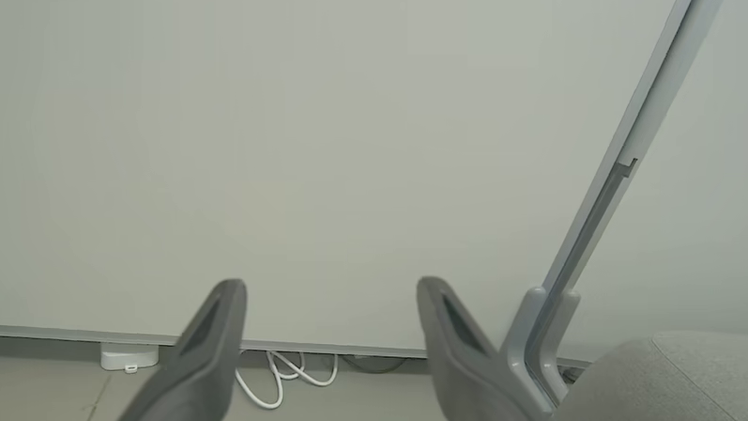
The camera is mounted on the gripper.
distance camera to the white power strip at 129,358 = 775mm
